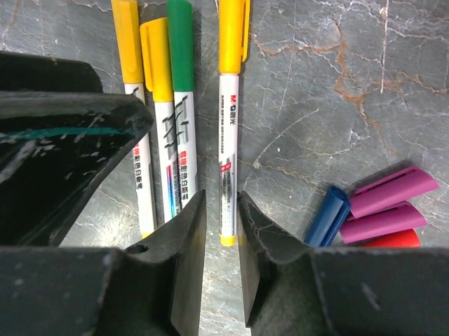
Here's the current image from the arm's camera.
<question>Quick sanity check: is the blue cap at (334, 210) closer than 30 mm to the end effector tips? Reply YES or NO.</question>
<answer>NO</answer>
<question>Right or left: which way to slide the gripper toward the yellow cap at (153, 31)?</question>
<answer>left</answer>
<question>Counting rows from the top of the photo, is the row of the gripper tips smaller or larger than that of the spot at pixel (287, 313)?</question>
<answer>smaller</answer>
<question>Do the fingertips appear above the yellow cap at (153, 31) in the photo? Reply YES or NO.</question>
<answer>NO</answer>
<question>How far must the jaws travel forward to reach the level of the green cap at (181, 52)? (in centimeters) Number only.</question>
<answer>4.7</answer>
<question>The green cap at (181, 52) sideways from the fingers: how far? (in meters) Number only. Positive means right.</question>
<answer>-0.019</answer>
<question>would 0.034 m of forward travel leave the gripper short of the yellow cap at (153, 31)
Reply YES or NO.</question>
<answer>YES</answer>
